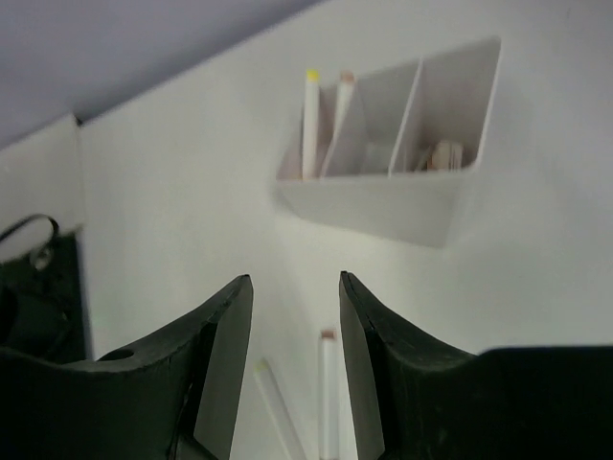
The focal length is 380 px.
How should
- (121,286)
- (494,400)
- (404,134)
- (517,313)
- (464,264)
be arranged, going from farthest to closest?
(121,286) → (464,264) → (517,313) → (404,134) → (494,400)

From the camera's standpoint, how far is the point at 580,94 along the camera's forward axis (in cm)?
32.9

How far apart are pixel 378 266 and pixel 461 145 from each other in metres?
0.118

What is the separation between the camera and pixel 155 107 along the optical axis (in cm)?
47.2

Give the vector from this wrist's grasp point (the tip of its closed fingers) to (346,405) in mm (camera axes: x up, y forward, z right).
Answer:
(-112, 137, 34)

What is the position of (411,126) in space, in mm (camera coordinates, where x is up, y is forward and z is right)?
(71, 253, 69)

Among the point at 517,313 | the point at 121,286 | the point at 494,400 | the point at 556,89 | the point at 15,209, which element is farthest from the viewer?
the point at 15,209

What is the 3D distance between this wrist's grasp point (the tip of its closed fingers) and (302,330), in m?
0.181

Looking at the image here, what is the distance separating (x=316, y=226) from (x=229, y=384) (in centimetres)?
25.7

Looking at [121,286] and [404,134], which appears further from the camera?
[121,286]

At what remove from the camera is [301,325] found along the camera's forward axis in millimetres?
321

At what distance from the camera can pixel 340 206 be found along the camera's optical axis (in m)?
0.299

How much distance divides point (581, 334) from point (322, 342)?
7.38 inches

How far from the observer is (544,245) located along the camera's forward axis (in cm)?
29.1

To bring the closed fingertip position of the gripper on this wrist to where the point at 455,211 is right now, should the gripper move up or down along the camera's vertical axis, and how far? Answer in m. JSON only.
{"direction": "up", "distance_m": 0.033}

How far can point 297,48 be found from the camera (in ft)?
1.452

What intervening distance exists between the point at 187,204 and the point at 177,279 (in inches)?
3.21

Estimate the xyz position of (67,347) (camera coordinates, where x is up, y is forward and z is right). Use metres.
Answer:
(-0.112, 0.365, -0.235)

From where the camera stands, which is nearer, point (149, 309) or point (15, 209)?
point (149, 309)

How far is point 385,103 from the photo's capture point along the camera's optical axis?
12.01 inches

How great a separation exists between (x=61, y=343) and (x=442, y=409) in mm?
416

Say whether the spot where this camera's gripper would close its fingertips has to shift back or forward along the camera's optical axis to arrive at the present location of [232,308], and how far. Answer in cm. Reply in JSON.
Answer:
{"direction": "back", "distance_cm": 4.2}

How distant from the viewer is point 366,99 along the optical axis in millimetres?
303

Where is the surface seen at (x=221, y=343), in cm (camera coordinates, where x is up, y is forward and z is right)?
(-2.7, 9.4, -2.1)

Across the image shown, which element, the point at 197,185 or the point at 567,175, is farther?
the point at 197,185

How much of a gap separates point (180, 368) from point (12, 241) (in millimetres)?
507

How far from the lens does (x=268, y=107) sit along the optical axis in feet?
1.381
